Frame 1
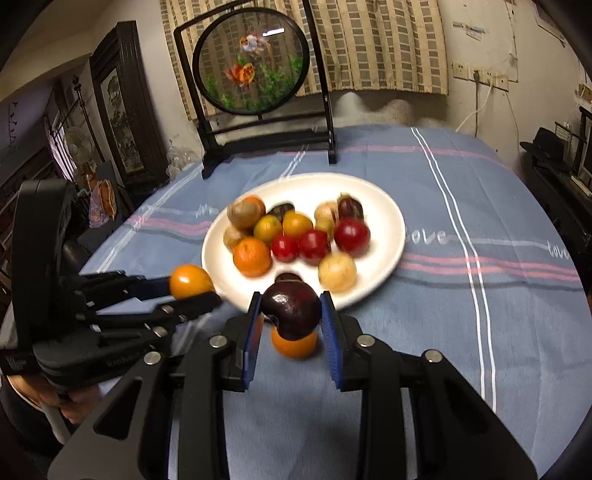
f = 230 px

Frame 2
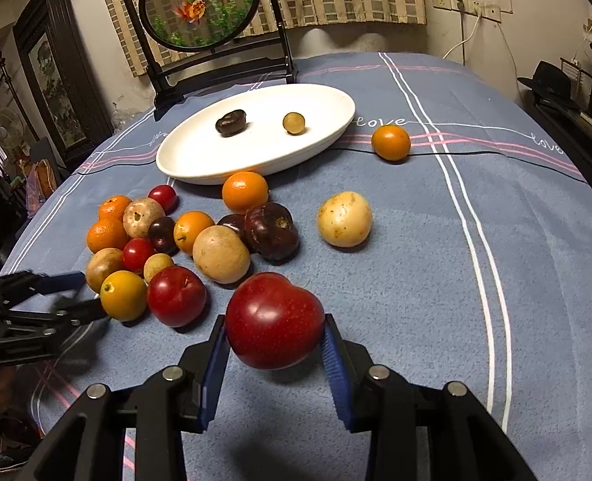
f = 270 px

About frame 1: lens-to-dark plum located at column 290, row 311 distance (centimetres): 10
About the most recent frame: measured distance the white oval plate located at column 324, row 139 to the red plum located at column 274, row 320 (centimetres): 19
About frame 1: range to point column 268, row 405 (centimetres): 16
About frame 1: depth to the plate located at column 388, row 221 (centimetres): 27
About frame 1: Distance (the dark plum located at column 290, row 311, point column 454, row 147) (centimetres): 55
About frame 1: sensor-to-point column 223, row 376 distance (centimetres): 6
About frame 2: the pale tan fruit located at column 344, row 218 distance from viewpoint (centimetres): 17
